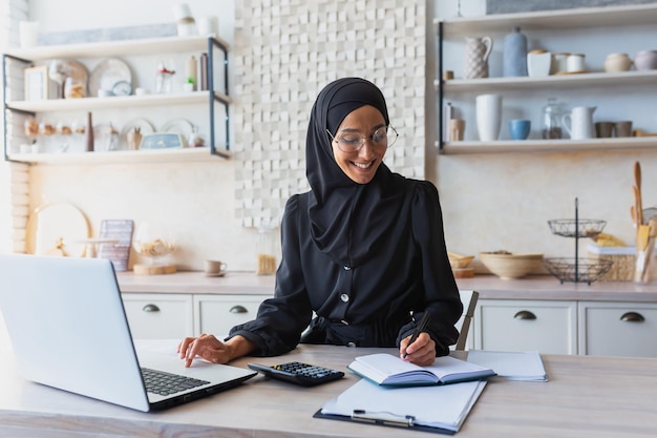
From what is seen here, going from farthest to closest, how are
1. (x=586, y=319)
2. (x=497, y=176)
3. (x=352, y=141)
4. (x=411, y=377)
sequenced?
(x=497, y=176) → (x=586, y=319) → (x=352, y=141) → (x=411, y=377)

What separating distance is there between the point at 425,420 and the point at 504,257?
6.85 ft

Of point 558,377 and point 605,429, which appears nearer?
point 605,429

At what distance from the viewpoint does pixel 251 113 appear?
11.3ft

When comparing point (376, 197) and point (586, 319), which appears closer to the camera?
point (376, 197)

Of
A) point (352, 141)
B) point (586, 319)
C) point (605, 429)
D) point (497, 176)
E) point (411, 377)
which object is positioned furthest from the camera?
point (497, 176)

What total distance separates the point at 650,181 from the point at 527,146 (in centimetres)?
63

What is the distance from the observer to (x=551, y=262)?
3078 millimetres

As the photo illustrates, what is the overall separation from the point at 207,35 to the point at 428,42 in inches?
45.2

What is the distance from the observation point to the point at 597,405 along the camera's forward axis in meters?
1.03

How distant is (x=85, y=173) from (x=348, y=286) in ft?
8.61

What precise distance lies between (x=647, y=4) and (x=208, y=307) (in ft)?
7.89

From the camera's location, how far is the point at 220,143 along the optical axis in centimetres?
354

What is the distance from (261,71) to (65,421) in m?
2.65

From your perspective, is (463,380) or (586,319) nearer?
(463,380)

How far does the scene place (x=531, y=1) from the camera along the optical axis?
3.05 m

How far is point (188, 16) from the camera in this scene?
3.42m

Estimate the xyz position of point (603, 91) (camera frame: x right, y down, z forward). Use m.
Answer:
(1.33, -0.61, 3.10)

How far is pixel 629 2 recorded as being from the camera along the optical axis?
2.97 metres

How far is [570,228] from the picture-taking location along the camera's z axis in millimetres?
3109

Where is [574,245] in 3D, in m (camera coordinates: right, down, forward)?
(1.21, 0.13, 3.14)

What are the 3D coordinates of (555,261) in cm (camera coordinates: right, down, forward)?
(110, 20, 311)

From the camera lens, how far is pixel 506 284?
9.25ft
